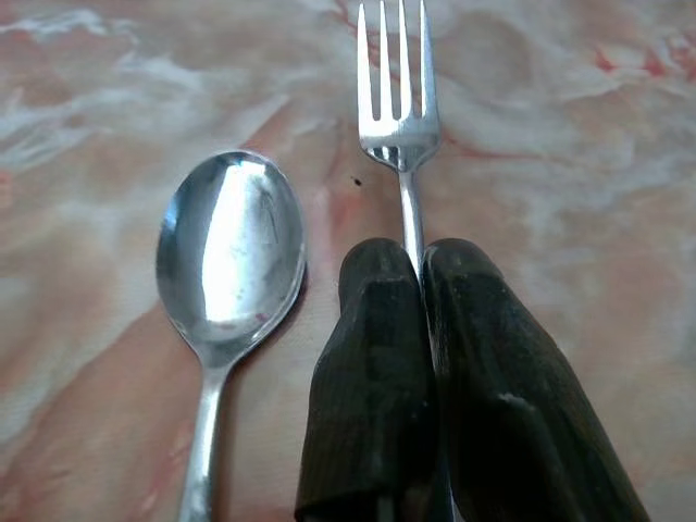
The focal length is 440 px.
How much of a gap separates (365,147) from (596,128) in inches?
3.91

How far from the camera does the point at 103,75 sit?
17.7cm

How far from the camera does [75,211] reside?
0.14m

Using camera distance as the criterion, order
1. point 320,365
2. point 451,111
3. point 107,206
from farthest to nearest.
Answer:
point 451,111 → point 107,206 → point 320,365

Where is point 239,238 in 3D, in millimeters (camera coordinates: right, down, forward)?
(-28, -5, 114)

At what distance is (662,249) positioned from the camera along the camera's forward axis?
0.14 m

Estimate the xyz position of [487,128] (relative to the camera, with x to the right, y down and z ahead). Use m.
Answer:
(0.054, -0.050, 0.169)

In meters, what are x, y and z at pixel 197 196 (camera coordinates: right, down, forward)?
(-0.041, -0.017, 0.119)

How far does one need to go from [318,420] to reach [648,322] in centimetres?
11.1

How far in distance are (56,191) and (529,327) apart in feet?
0.49

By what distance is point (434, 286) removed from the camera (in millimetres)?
84

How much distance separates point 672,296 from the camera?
131 mm

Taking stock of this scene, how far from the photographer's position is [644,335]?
0.12 meters

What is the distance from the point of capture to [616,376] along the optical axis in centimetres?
11.7

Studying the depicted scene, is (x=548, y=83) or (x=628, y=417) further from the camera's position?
(x=548, y=83)

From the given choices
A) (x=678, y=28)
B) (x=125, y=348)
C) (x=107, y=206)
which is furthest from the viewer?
(x=678, y=28)

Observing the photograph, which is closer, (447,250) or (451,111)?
(447,250)

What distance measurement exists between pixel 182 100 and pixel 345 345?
0.14 m

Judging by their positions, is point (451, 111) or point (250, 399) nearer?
point (250, 399)

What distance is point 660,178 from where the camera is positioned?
0.16m

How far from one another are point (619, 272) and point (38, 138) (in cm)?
20.2

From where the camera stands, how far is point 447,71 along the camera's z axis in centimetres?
18.7

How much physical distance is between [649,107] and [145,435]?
217 millimetres
